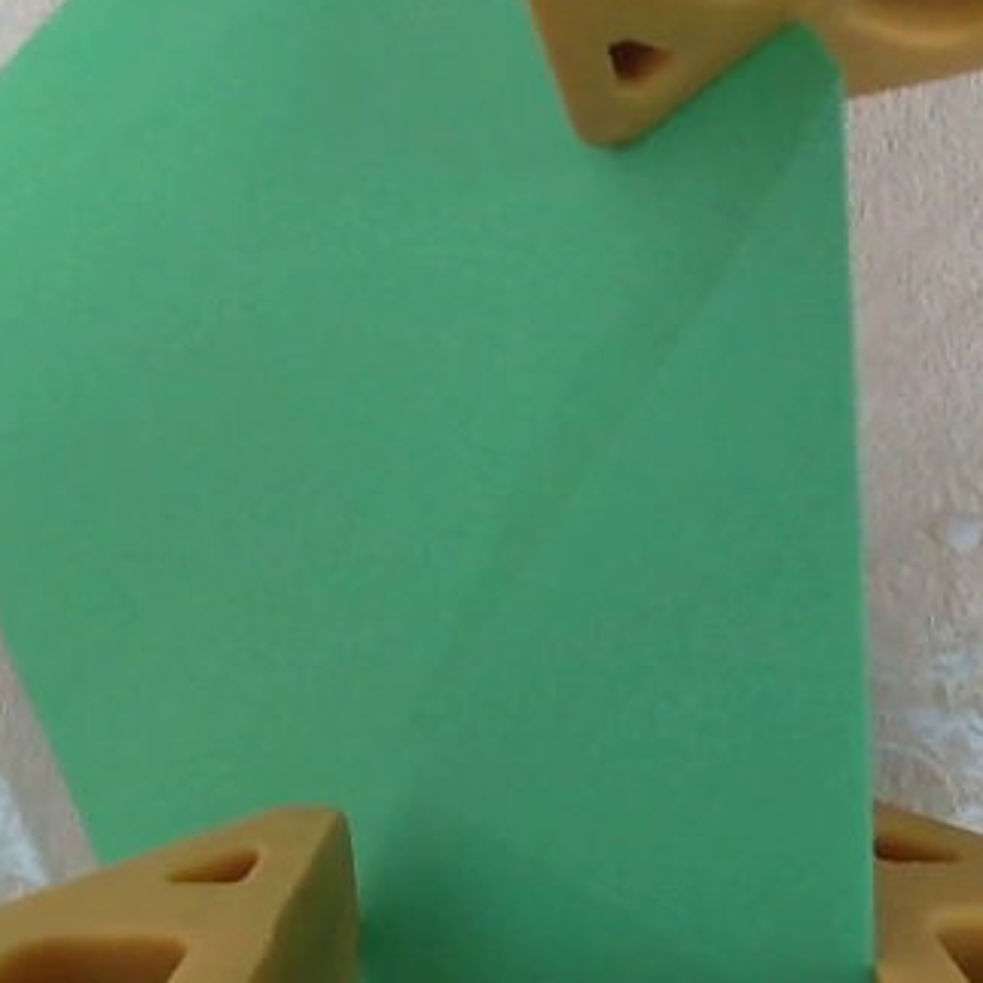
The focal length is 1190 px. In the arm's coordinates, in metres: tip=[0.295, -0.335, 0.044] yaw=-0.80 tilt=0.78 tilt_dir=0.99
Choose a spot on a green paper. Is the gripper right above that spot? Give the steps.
Green paper: pixel (389, 435)
Going straight down, the gripper lands at: (553, 847)
Gap right in the image ≈ -0.013 m
Gap up in the image ≈ 0.034 m
Image right, in the arm's axes = (cos(yaw), sin(yaw)) = (cos(-0.80), sin(-0.80)) = (0.697, -0.717)
Image up, in the arm's axes = (-sin(yaw), cos(yaw)) = (0.717, 0.697)
Move = gap right * image right + gap up * image up = -0.013 * (0.697, -0.717) + 0.034 * (0.717, 0.697) = (0.015, 0.033) m
Goal = tip + move = (0.295, -0.335) + (0.015, 0.033) = (0.310, -0.302) m
Length of the move = sqrt(0.015^2 + 0.033^2) = 0.036 m
Lined up (within 0.02 m)? 0.036 >= 0.02, so no
